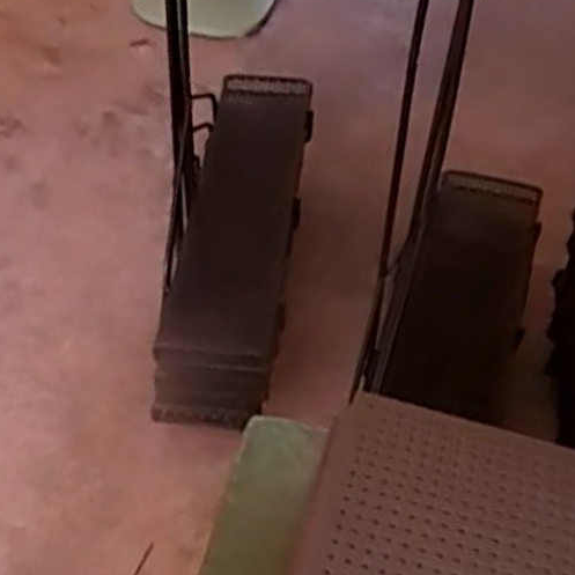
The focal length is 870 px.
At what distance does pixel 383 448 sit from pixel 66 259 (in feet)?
3.195

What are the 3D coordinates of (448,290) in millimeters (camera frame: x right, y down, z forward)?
(266, 8, 1483)

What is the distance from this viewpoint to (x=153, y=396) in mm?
1166

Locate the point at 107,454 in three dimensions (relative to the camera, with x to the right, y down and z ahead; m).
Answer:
(-0.242, 0.223, 1.144)

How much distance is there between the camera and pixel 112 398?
1.183 meters

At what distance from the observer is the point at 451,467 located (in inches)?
18.76

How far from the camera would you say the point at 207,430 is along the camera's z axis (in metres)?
1.150

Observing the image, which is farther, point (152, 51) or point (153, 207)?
point (152, 51)

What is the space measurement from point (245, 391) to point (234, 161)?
48.7 cm

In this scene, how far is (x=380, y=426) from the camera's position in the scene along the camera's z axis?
505mm

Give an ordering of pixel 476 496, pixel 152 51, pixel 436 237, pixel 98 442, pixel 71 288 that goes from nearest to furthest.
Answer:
pixel 476 496 → pixel 98 442 → pixel 71 288 → pixel 436 237 → pixel 152 51

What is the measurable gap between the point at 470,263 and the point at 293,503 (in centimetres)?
102.3

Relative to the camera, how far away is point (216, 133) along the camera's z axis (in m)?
1.452

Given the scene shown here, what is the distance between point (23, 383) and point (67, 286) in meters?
0.194

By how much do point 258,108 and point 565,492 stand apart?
3.457 feet

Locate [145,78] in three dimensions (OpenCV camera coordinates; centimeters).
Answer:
(-27.3, -39.7, 168.2)

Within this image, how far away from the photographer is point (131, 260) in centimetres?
139.4

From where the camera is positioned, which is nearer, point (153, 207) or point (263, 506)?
point (263, 506)

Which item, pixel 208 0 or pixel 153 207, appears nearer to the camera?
pixel 153 207

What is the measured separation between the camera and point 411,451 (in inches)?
19.24

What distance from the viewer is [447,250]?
146.5 centimetres

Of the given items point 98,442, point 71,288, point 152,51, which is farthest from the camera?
point 152,51

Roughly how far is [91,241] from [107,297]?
0.123 metres
